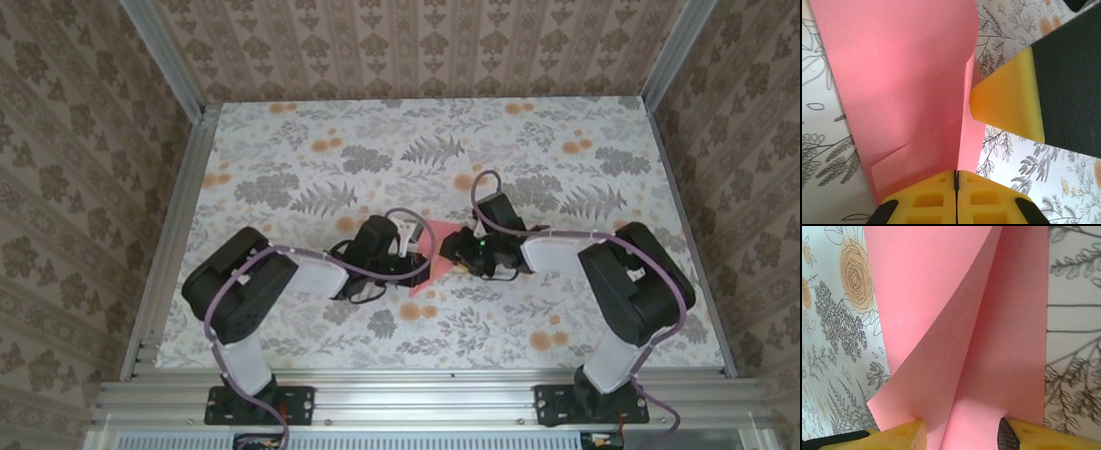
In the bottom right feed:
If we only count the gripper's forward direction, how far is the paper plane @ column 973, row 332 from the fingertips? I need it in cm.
1.3

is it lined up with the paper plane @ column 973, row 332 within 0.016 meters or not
nope

